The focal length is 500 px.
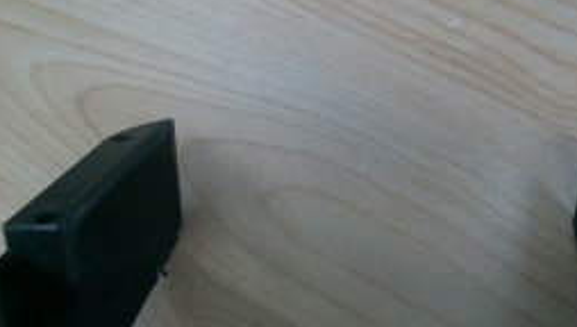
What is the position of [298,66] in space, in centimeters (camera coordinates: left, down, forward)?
(-0.3, -2.4, 12.1)

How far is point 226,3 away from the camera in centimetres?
13.0

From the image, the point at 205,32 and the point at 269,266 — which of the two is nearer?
the point at 269,266

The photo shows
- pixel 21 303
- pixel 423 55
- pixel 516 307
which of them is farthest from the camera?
pixel 423 55

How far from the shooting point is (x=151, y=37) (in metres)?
0.13

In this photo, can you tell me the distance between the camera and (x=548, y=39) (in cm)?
11.8

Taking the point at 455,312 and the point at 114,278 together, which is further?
the point at 455,312

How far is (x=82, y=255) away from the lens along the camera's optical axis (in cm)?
6.5

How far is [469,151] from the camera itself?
109 mm

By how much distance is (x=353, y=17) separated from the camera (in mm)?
125

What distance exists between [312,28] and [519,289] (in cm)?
7.7

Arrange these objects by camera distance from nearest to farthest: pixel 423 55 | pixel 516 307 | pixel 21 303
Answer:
pixel 21 303, pixel 516 307, pixel 423 55

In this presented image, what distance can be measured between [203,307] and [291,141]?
0.04m

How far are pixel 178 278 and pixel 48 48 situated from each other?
0.228ft

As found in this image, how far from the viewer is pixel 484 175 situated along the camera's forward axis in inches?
4.19

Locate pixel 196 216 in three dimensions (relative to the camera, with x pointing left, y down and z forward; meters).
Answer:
(0.019, 0.011, 0.108)

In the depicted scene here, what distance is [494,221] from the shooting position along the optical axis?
0.337 ft

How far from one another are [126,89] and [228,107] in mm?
26

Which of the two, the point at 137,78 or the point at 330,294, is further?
the point at 137,78

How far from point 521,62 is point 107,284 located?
10.3cm

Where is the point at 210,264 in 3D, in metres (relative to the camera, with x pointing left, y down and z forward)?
(0.016, 0.020, 0.104)

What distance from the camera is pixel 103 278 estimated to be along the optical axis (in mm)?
70
